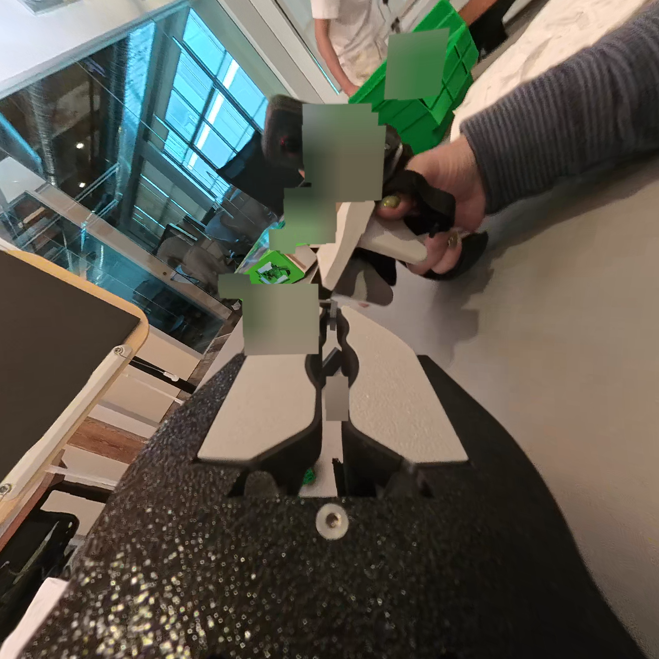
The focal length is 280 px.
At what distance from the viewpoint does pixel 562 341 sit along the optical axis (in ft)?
0.507

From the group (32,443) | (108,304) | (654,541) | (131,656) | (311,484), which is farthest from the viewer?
(108,304)

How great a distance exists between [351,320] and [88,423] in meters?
2.581

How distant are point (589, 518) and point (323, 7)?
2.366 m

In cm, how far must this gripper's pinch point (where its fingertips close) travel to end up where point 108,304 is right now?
45.4

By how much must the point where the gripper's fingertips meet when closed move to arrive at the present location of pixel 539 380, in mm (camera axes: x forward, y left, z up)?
(7, -114, -37)

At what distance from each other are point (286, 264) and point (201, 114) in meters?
5.528

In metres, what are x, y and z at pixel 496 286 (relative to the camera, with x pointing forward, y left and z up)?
(0.207, -0.125, 0.032)

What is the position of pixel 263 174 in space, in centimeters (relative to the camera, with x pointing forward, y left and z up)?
(135.9, 32.6, 76.3)

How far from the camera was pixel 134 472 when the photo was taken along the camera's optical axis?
0.061m

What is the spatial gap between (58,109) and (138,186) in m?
1.429

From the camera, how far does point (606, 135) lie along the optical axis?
16.2cm

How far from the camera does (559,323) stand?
0.528ft

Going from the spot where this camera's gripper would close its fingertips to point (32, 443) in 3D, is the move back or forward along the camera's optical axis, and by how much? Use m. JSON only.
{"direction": "forward", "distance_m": 0.206}

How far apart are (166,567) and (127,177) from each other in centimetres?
607.4

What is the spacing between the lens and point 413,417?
2.90 inches

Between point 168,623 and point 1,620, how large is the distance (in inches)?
80.09

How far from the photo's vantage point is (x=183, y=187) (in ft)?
16.279

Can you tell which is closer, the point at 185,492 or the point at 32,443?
the point at 185,492

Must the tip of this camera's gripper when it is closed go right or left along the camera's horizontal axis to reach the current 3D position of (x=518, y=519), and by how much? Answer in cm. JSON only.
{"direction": "right", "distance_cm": 3.6}

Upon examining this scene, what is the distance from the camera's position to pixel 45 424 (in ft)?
1.182

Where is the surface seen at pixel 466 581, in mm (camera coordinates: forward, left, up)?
(43, -21, -39)

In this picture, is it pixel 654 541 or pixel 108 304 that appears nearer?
pixel 654 541

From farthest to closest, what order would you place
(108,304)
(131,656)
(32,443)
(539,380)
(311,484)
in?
(108,304) → (32,443) → (311,484) → (539,380) → (131,656)

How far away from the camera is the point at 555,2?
0.350 m

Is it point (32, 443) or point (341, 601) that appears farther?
point (32, 443)

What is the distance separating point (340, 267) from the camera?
14.2cm
